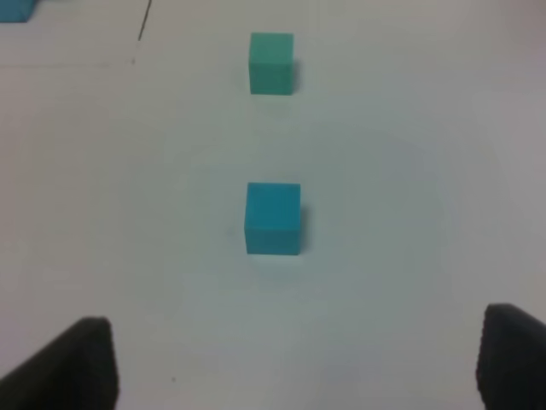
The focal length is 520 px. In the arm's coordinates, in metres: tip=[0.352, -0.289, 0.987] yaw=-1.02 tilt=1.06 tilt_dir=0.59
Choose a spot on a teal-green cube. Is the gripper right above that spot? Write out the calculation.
Teal-green cube: at (271, 49)
Where the gripper would land: below the image
Offset right in the image ≈ -0.007 m
Offset up in the image ≈ 0.362 m
Image right, in the arm's axes = (cos(yaw), sin(yaw)) = (cos(-1.02), sin(-1.02)) = (0.523, -0.852)
Image up, in the arm's axes = (-sin(yaw), cos(yaw)) = (0.852, 0.523)
Move = offset right · image right + offset up · image up = -0.007 · (0.523, -0.852) + 0.362 · (0.852, 0.523) = (0.305, 0.195) m
New position = tip + move = (0.352, -0.289) + (0.305, 0.195) = (0.657, -0.094) m
Distance to move = √(0.305² + 0.195²) = 0.362 m
Lined up (within 0.02 m)? 0.362 ≥ 0.02, so no
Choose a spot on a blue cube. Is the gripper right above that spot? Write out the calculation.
Blue cube: at (271, 218)
Where the gripper would land: below the image
Offset right in the image ≈ -0.009 m
Offset up in the image ≈ 0.173 m
Image right, in the arm's axes = (cos(yaw), sin(yaw)) = (cos(-1.02), sin(-1.02)) = (0.523, -0.852)
Image up, in the arm's axes = (-sin(yaw), cos(yaw)) = (0.852, 0.523)
Move = offset right · image right + offset up · image up = -0.009 · (0.523, -0.852) + 0.173 · (0.852, 0.523) = (0.143, 0.098) m
New position = tip + move = (0.352, -0.289) + (0.143, 0.098) = (0.495, -0.191) m
Distance to move = √(0.143² + 0.098²) = 0.173 m
Lined up (within 0.02 m)? 0.173 ≥ 0.02, so no
